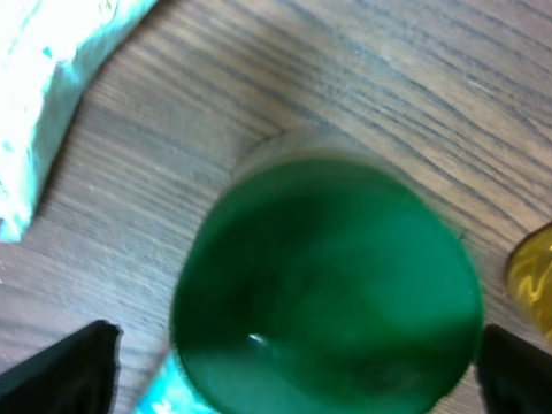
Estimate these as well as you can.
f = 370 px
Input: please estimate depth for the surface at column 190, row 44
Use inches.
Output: About 5.5 inches from the camera.
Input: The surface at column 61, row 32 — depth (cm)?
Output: The surface at column 61, row 32 sits about 11.3 centimeters away.
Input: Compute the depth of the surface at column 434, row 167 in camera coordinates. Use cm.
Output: Roughly 15.0 centimeters from the viewpoint.
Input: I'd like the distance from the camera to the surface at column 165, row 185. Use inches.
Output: About 6.1 inches.
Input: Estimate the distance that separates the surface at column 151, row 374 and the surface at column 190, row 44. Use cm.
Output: approx 14.9 centimeters
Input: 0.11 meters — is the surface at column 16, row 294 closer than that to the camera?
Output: no
